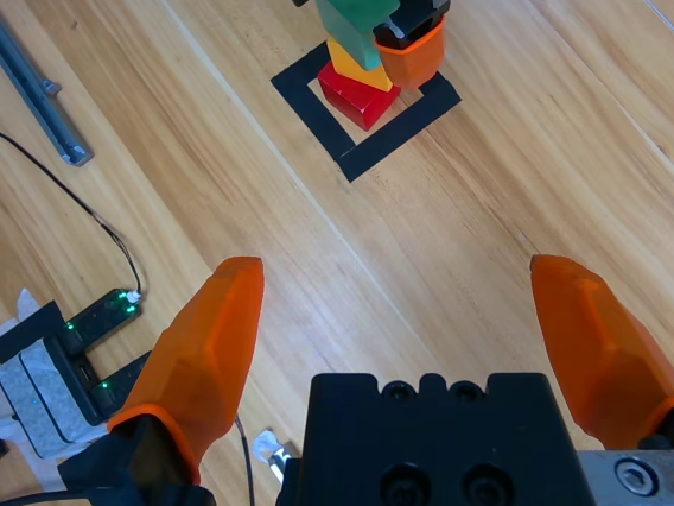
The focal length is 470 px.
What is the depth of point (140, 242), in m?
0.34
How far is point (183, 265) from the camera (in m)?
0.34
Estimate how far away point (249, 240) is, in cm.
34.0
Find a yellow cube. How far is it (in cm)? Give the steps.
Location: (344, 67)
Edge pixels: (328, 51), (391, 87)
Size in the image = √((391 - 328)² + (87 - 51)²) = 73 px
True size ≈ 4.4 cm
Distance from the camera = focal length × true size / size in the image = 470 × 4.4 / 73 = 28.3 cm
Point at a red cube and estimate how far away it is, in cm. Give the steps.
Location: (362, 102)
Edge pixels: (325, 65), (384, 111)
Size in the image = √((384 - 325)² + (111 - 65)²) = 75 px
True size ≈ 5.0 cm
Distance from the camera = focal length × true size / size in the image = 470 × 5.0 / 75 = 31.3 cm
